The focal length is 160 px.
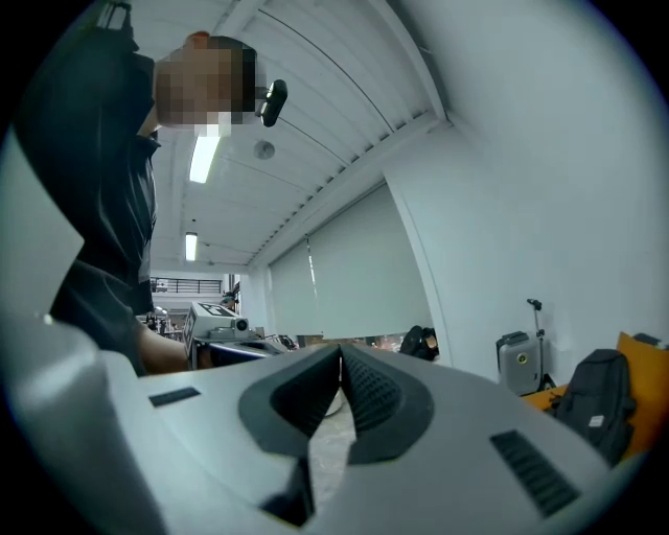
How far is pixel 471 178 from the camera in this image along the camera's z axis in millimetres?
1065

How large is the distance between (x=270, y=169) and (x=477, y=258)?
2.437 meters

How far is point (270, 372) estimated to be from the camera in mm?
63

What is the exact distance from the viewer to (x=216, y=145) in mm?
935

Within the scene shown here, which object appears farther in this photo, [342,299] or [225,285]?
[225,285]

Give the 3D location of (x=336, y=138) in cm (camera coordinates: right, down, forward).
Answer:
(-2.7, -148.1, 153.6)

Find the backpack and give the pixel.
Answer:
(596,402)

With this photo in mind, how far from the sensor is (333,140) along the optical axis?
5.114 ft

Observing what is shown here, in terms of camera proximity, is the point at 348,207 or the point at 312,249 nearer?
the point at 348,207

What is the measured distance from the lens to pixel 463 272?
1.125 metres

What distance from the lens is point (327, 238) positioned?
8.273 ft

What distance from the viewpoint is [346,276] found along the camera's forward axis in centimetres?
220.3

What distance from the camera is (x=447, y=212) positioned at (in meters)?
1.227

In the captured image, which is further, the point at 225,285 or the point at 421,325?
the point at 225,285

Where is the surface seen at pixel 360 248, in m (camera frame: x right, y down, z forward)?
(0.290, -0.241, 2.082)

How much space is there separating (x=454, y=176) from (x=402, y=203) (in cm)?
57.6

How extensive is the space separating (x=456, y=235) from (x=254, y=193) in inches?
100.81

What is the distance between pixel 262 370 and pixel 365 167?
2.147 meters
